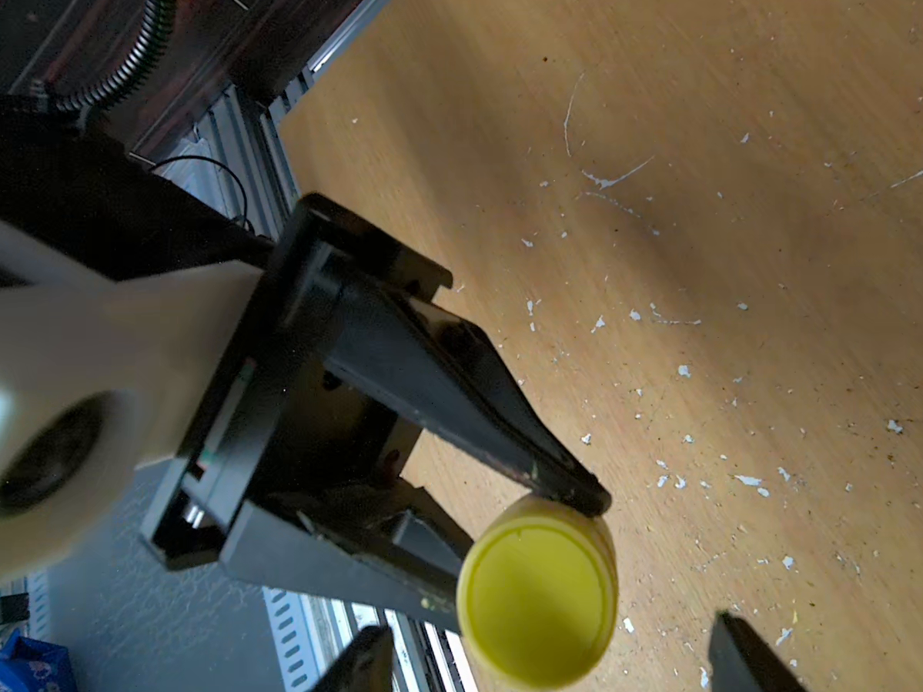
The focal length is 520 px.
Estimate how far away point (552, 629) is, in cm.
10.5
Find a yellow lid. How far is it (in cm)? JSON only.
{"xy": [537, 582], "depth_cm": 10.6}
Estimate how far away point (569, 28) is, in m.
0.419
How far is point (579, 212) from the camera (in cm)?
38.9
